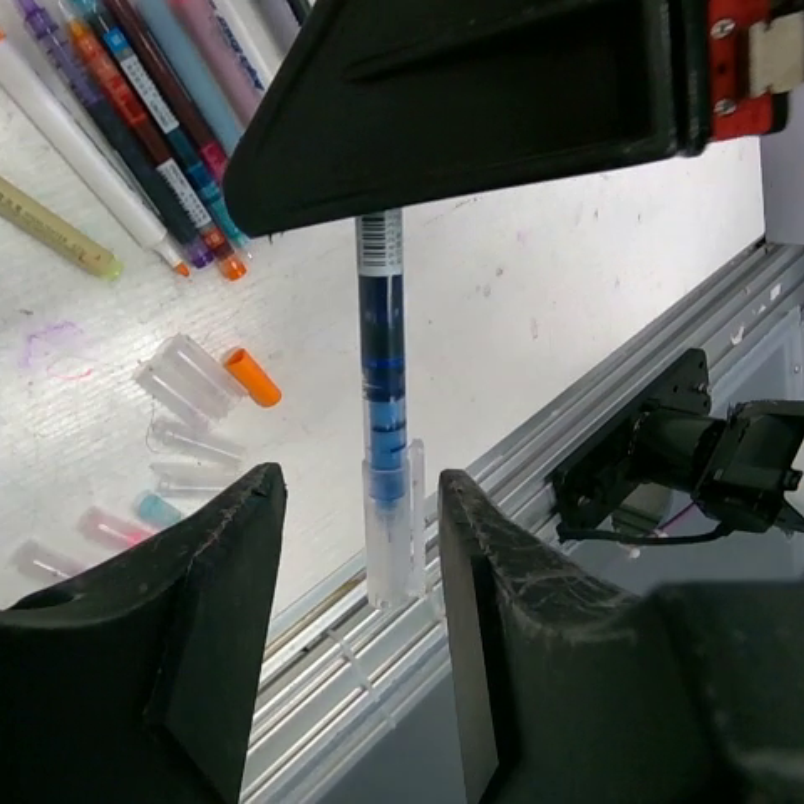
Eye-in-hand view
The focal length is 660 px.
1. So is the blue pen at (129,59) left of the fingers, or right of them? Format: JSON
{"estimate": "left"}
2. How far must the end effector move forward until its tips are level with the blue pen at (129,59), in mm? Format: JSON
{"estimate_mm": 187}
